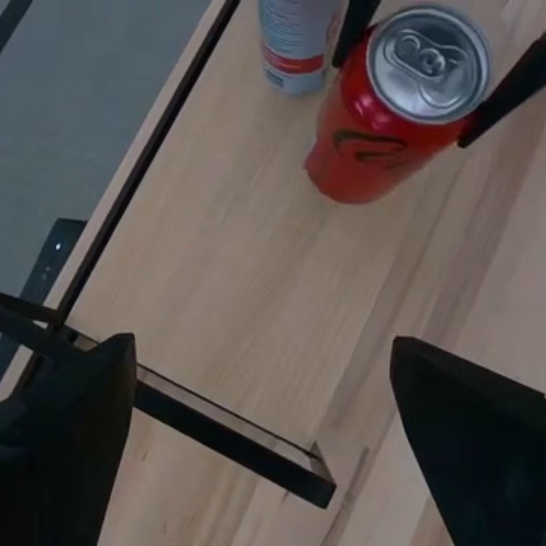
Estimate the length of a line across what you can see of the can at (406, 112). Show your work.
Actual size ≈ 5.9 cm
Edge pixels: (341, 71), (453, 141)
Size in the image = √((453 - 341)² + (141 - 71)²) = 132 px
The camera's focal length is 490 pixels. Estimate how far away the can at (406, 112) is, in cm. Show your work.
Distance from the camera = focal length · actual size / size in the image = 490 · 5.9 / 132 = 21.9 cm
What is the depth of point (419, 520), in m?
0.348
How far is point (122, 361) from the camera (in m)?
0.088
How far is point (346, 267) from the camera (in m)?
0.347
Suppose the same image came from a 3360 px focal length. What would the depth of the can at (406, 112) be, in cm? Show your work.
Distance from the camera = focal length · actual size / size in the image = 3360 · 5.9 / 132 = 150.2 cm
